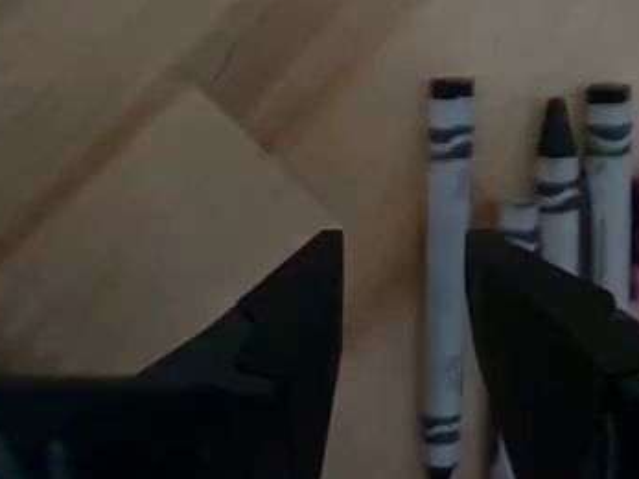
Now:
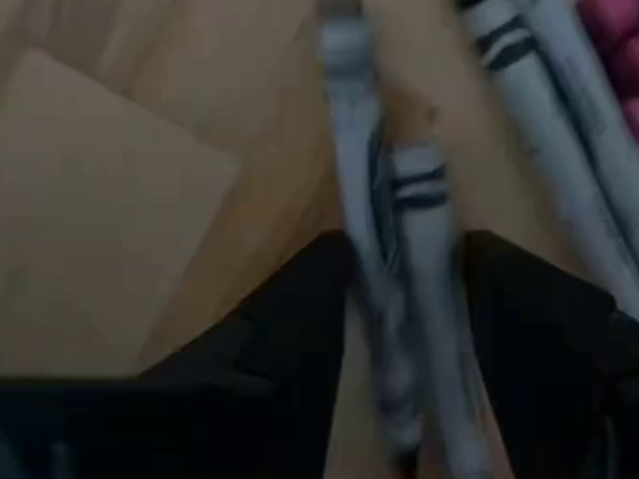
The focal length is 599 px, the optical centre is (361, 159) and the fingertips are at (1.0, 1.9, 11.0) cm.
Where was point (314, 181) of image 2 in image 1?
[395, 256]
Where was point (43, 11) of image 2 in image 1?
[216, 55]
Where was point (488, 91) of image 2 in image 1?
[537, 225]
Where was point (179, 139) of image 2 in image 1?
[296, 194]
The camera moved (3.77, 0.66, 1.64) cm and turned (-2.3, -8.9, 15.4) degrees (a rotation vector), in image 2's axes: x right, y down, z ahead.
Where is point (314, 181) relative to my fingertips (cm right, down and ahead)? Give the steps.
Match in image 1: (395, 256)
Lens distortion: small
Corrected for the turn = (395, 256) rotated by (2.3, 8.9, -15.4) degrees = (510, 208)
Disparity in x = 510 − 314 = 196 px
Pixels from centre = 510 − 361 = 149 px
Depth = (focal length × move right − pixels from centre × move ahead) / disparity = (599 × 3.77 − 149 × 1.64) / 196 = (2258.23 − 244.36) / 196 = 2013.87 / 196 = 10.3 cm
Right of the camera = (x − centre x) × depth / focal length = (314 − 361) × 10.3 / 599 = -0.8 cm
Down from the camera = (y − centre y) × depth / focal length = (181 − 159) × 10.3 / 599 = 0.4 cm
Offset = (right, down, depth) − fingertips = (-0.8, 0.4, 10.3) − (1.0, 1.9, 11.0) = (-1.8, -1.5, -0.7) cm
Would the fingertips close on that exact spot? maybe
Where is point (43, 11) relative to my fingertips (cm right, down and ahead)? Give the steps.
Match in image 1: (216, 55)
Lens distortion: small
Corrected for the turn = (216, 55) rotated by (2.3, 8.9, -15.4) degrees = (285, 63)
Disparity in x = 285 − 43 = 242 px
Pixels from centre = 285 − 361 = -76 px
Depth = (focal length × move right − pixels from centre × move ahead) / disparity = (599 × 3.77 − (-76) × 1.64) / 242 = (2258.23 − (-124.64)) / 242 = 2382.87 / 242 = 9.8 cm
Right of the camera = (x − centre x) × depth / focal length = (43 − 361) × 9.8 / 599 = -5.2 cm
Down from the camera = (y − centre y) × depth / focal length = (11 − 159) × 9.8 / 599 = -2.4 cm
Offset = (right, down, depth) − fingertips = (-5.2, -2.4, 9.8) − (1.0, 1.9, 11.0) = (-6.2, -4.3, -1.2) cm
Would the fingertips close on that exact spot? no
